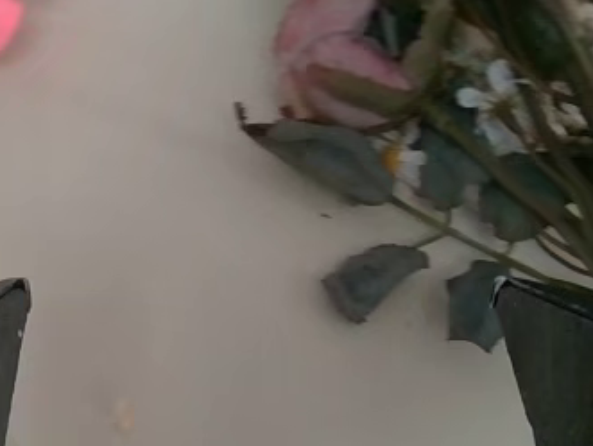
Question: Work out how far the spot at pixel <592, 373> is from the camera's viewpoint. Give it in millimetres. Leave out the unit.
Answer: 84

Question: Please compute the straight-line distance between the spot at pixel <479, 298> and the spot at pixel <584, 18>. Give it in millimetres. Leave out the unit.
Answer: 66

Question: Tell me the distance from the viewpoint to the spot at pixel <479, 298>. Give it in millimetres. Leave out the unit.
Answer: 176

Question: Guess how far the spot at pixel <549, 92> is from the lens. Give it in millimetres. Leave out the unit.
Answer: 169

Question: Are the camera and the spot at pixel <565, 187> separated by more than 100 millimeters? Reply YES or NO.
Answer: YES

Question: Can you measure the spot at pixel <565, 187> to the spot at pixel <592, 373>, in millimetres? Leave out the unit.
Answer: 94

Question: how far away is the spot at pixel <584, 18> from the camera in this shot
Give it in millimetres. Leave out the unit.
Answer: 165

